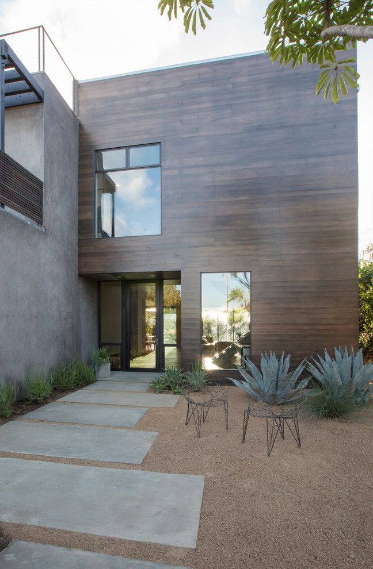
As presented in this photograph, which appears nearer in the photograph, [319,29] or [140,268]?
[319,29]

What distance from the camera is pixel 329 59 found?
2719mm

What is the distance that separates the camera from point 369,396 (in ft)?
16.9

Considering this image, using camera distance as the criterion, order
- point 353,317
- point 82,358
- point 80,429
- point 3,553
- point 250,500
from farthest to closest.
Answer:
point 82,358
point 353,317
point 80,429
point 250,500
point 3,553

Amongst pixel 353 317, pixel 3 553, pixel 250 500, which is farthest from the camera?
pixel 353 317

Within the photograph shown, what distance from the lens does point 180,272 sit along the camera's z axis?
7.29 m

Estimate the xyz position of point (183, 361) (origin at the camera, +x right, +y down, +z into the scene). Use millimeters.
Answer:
(-69, 1686, 6938)

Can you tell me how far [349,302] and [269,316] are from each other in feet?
5.20

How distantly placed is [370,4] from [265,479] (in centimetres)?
398

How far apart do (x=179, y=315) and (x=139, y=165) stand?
3.67 metres

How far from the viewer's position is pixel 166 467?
3.13m

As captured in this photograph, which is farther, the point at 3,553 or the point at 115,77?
the point at 115,77

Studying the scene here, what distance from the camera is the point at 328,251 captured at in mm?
6484

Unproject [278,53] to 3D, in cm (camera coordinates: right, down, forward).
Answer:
(82, -206, 284)

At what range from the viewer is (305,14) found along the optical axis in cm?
261

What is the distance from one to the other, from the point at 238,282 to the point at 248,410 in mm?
3568

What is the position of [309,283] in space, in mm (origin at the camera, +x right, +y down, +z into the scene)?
(2524, -18, 6512)

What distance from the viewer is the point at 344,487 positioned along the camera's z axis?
9.06 ft

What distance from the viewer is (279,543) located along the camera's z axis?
6.82 ft

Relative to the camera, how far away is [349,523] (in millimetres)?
2277

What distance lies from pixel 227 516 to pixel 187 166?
6.40m

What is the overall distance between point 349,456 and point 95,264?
6067 millimetres

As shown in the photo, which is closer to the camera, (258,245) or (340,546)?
(340,546)
